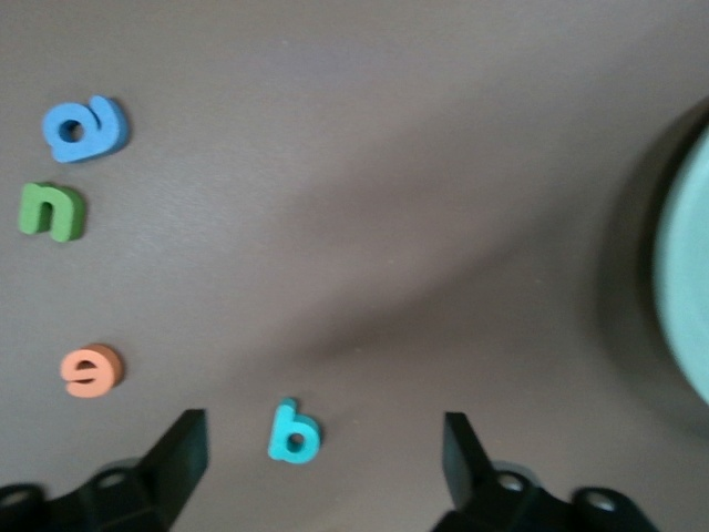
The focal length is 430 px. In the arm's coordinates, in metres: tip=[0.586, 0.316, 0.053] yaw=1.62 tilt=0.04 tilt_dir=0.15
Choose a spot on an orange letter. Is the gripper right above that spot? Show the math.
Orange letter: at (91, 371)
Going straight down, the gripper lands at: (334, 365)
Gap right in the picture ≈ -0.121 m
Gap up in the picture ≈ 0.002 m
Picture right, in the arm's axes = (cos(yaw), sin(yaw)) = (cos(1.62), sin(1.62)) = (-0.049, 0.999)
Picture up, in the arm's axes = (-sin(yaw), cos(yaw)) = (-0.999, -0.049)
Move = gap right · picture right + gap up · picture up = -0.121 · (-0.049, 0.999) + 0.002 · (-0.999, -0.049) = (0.004, -0.121) m
Target = tip + move = (0.586, 0.316) + (0.004, -0.121) = (0.590, 0.195) m
Length of the move = √(0.004² + (-0.121)²) = 0.121 m
Lined up (within 0.02 m)? 0.121 ≥ 0.02, so no
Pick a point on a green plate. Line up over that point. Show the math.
Green plate: at (688, 276)
Going straight down, the gripper lands at: (334, 365)
Gap right in the picture ≈ 0.167 m
Gap up in the picture ≈ 0.046 m
Picture right, in the arm's axes = (cos(yaw), sin(yaw)) = (cos(1.62), sin(1.62)) = (-0.049, 0.999)
Picture up, in the arm's axes = (-sin(yaw), cos(yaw)) = (-0.999, -0.049)
Move = gap right · picture right + gap up · picture up = 0.167 · (-0.049, 0.999) + 0.046 · (-0.999, -0.049) = (-0.054, 0.165) m
Target = tip + move = (0.586, 0.316) + (-0.054, 0.165) = (0.532, 0.481) m
Length of the move = √((-0.054)² + 0.165²) = 0.174 m
Already lined up (within 0.02 m)? 0.174 ≥ 0.02, so no
